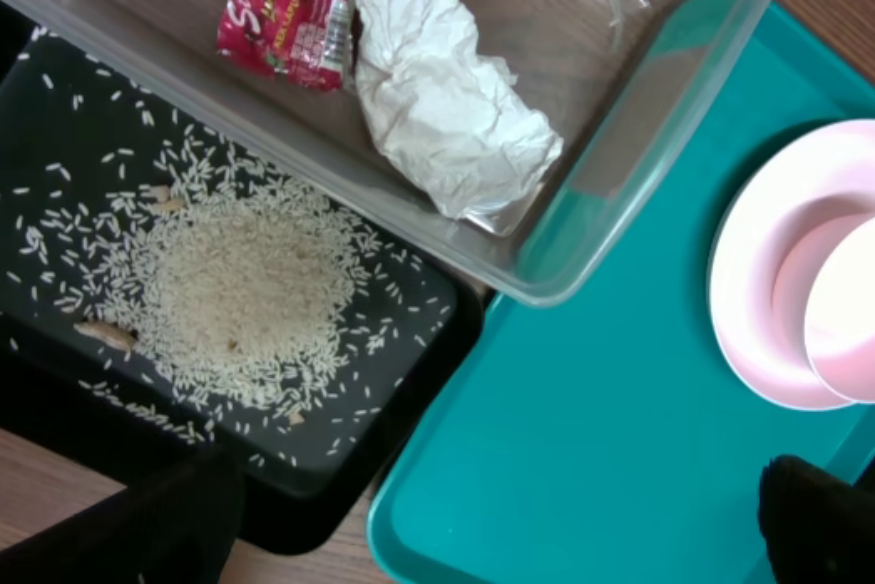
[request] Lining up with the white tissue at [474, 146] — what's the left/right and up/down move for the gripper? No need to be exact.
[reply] In the wrist camera view, aligning the jaws with the white tissue at [474, 146] takes a move of 1 cm left and 2 cm up.
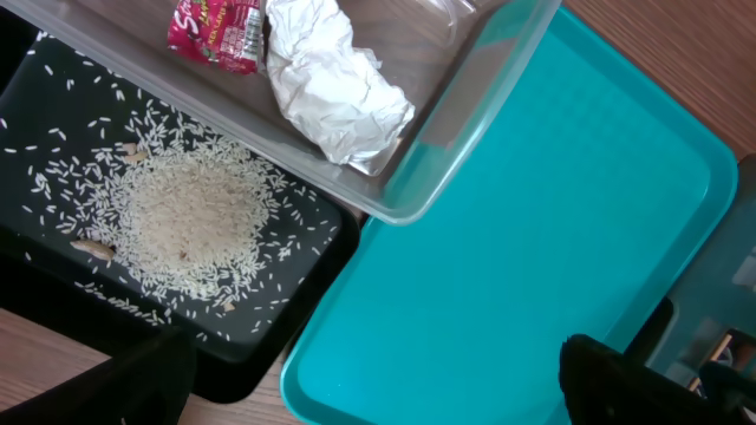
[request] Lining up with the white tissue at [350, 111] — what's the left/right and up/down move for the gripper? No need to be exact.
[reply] In the wrist camera view, aligning the jaws with the white tissue at [350, 111] takes a move of 2 cm left and 2 cm up.
